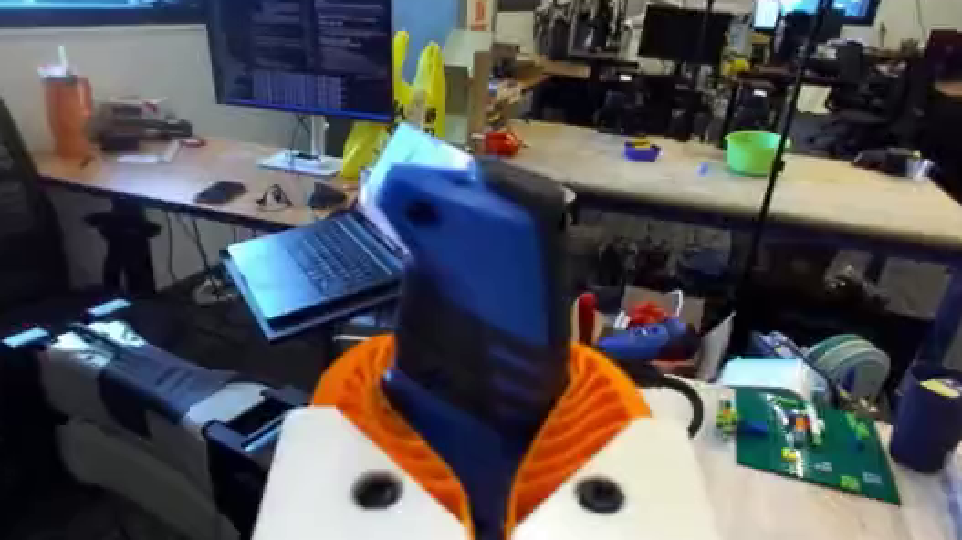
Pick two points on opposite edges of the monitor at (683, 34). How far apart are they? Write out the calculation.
Actual span: about 53.8 cm
Opposite edges: (643, 30), (724, 40)
Span in the image = sqrt((724 - 643)^2 + (40 - 30)^2) = 82 px
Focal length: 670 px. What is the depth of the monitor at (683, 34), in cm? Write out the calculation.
Distance from the camera = focal length * actual span / span in the image = 670 * 53.8 / 82 = 439.6 cm
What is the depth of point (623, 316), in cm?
115.3
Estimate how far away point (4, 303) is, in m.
1.81
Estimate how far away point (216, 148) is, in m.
2.21
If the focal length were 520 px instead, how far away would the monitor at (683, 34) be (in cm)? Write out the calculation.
Distance from the camera = focal length * actual span / span in the image = 520 * 53.8 / 82 = 341.2 cm
